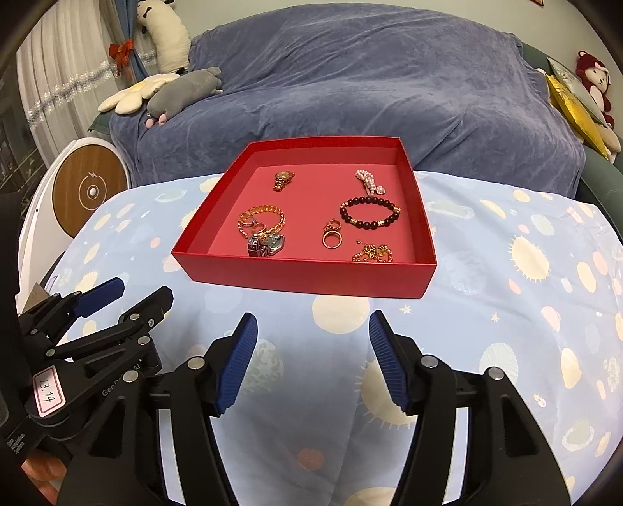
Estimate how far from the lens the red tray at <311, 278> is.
198mm
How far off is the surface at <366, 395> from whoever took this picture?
154mm
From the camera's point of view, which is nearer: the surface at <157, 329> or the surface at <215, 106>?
the surface at <157, 329>
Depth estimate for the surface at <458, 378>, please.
64mm
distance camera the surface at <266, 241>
258mm
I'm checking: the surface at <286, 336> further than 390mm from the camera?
no
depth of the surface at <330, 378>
166mm
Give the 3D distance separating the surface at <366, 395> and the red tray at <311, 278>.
105mm
